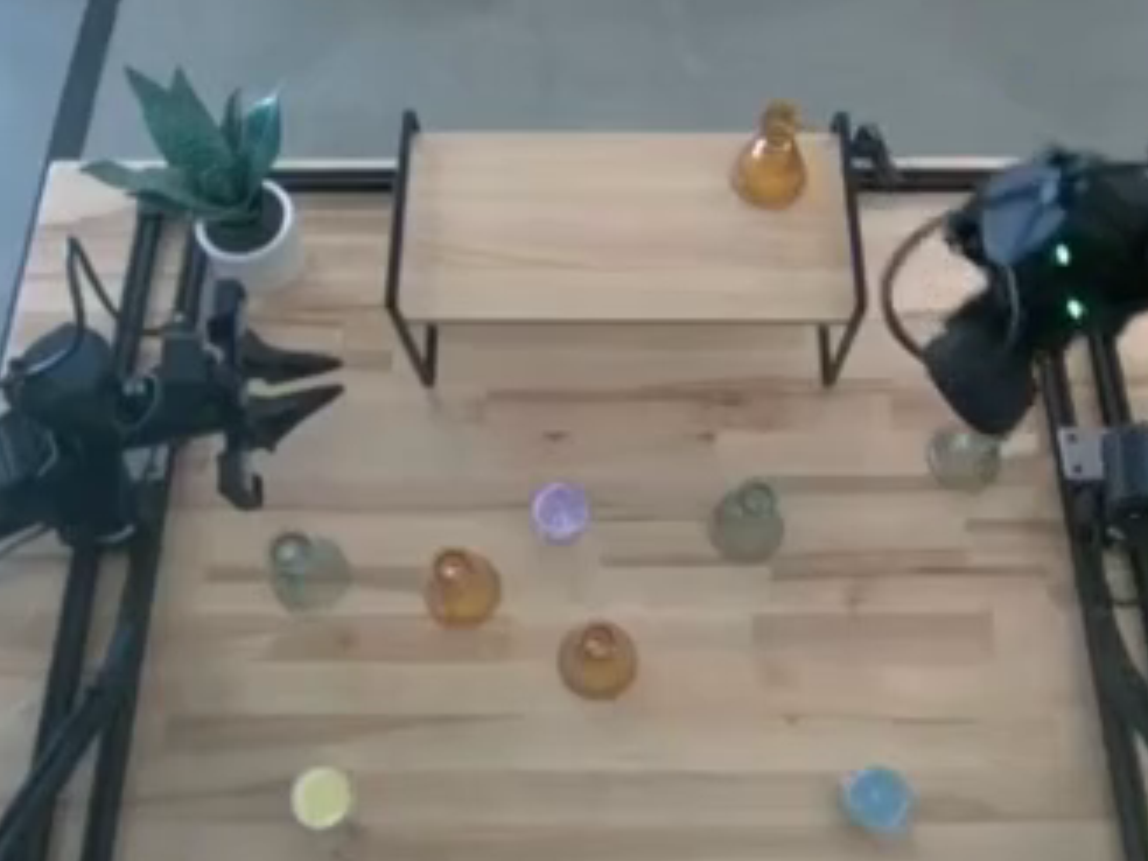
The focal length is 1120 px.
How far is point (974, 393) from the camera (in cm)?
65.8
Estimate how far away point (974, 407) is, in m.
0.67
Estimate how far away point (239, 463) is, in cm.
84.0
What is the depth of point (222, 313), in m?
0.90
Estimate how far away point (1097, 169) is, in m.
0.56
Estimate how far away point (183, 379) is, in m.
0.82
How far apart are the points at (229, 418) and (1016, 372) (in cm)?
57.1
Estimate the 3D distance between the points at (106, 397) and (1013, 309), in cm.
63.8
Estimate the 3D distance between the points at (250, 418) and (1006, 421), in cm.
54.4
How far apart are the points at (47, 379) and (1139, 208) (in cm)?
71.5
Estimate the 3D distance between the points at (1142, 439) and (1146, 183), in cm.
39.9
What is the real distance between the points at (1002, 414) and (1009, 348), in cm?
4.2
